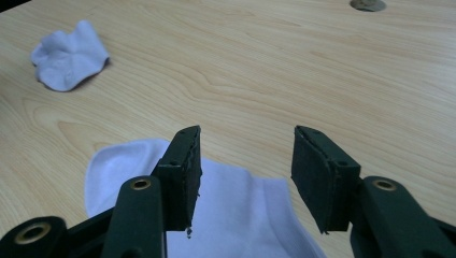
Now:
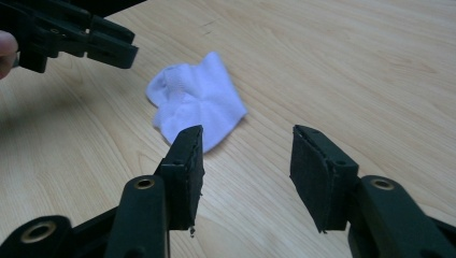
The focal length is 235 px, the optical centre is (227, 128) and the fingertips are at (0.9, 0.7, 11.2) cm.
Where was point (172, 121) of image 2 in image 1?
[50, 72]
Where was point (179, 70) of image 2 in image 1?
[53, 35]
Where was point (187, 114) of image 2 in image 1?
[62, 65]
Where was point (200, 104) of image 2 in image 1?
[72, 57]
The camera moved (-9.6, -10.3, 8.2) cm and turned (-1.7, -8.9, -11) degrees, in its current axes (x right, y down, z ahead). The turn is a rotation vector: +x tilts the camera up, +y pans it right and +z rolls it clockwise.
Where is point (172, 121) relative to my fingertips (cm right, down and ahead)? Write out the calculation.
In image 1: (50, 72)
Lens distortion: small
Corrected for the turn = (50, 72) rotated by (1.7, 8.9, 11) degrees = (113, 43)
Shift in y = 43 - 121 = -78 px
Pixels from centre = 43 - 128 = -85 px
Depth = (focal length * move down - pixels from centre * move ahead) / shift = (235 * (-10.3) - (-85) * 8.2) / (-78) = (-2420.5 - (-697)) / (-78) = -1723.5 / (-78) = 22.1 cm
Right of the camera = (x - centre x) * depth / focal length = (172 - 227) * 22.1 / 235 = -5.2 cm
Down from the camera = (y - centre y) * depth / focal length = (121 - 128) * 22.1 / 235 = -0.7 cm
From the fingertips = (right, down, depth) - fingertips = (-5.2, -0.7, 22.1) - (0.9, 0.7, 11.2) = (-6.1, -1.4, 10.9) cm
Is that point where the fingertips would close? no
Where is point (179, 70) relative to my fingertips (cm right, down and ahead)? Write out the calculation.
In image 1: (53, 35)
Lens distortion: small
Corrected for the turn = (53, 35) rotated by (1.7, 8.9, 11) degrees = (121, 10)
Shift in y = 10 - 70 = -60 px
Pixels from centre = 10 - 128 = -118 px
Depth = (focal length * move down - pixels from centre * move ahead) / shift = (235 * (-10.3) - (-118) * 8.2) / (-60) = (-2420.5 - (-967.6)) / (-60) = -1452.9 / (-60) = 24.2 cm
Right of the camera = (x - centre x) * depth / focal length = (179 - 227) * 24.2 / 235 = -4.9 cm
Down from the camera = (y - centre y) * depth / focal length = (70 - 128) * 24.2 / 235 = -6.0 cm
From the fingertips = (right, down, depth) - fingertips = (-4.9, -6.0, 24.2) - (0.9, 0.7, 11.2) = (-5.8, -6.7, 13.0) cm
Is that point where the fingertips would close? no
